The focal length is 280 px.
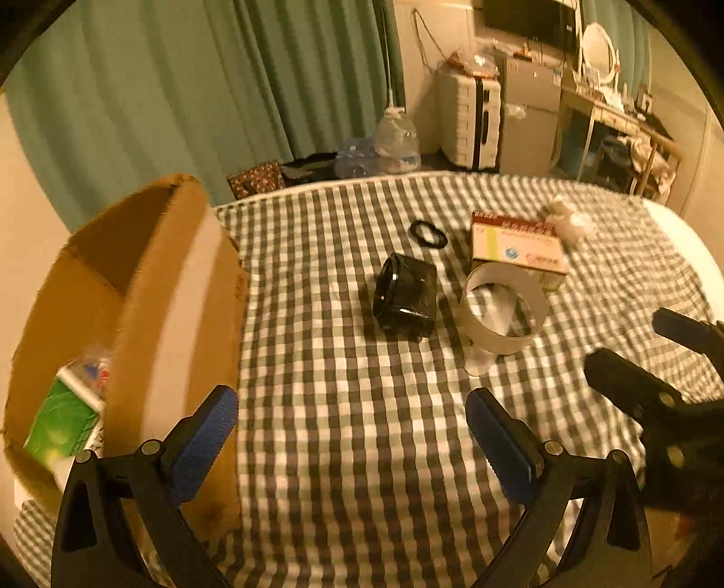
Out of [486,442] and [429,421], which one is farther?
[429,421]

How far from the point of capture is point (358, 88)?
1361 mm

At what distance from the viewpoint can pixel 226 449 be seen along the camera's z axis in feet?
0.589

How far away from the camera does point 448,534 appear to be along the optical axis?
5.56 inches

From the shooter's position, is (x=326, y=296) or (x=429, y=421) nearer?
(x=429, y=421)

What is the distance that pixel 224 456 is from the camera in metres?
0.171

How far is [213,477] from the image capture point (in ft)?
0.481

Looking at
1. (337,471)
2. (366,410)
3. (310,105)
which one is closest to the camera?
(337,471)

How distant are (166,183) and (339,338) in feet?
0.687

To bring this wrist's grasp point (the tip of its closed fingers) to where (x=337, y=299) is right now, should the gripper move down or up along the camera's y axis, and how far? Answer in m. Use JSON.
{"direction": "up", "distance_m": 0.044}

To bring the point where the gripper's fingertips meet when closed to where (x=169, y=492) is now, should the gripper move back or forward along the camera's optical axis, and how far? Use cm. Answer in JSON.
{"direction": "back", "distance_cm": 8.1}

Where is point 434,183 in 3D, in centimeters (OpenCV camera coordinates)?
(11.0, -16.7, 33.0)

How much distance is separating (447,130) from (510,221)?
59.32 inches

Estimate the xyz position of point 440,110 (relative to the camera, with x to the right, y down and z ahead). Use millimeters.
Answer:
(554, -1234, 1330)

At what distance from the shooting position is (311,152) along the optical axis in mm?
1769

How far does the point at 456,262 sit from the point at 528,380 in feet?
0.459

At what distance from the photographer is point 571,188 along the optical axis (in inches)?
12.06

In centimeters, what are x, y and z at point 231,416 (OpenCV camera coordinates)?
(-4.5, 4.0, 9.2)

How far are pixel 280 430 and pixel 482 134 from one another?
1.633 m

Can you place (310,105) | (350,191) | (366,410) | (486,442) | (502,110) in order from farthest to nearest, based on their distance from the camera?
1. (310,105)
2. (502,110)
3. (350,191)
4. (366,410)
5. (486,442)

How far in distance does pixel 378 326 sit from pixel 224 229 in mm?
172

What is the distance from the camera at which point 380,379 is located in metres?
0.219

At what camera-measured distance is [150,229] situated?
220 mm

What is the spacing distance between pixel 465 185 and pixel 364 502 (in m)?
0.374

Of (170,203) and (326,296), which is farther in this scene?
(326,296)

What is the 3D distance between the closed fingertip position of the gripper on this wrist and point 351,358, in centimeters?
10.2

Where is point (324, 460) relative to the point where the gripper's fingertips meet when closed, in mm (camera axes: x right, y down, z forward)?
(-20, 79, 57)
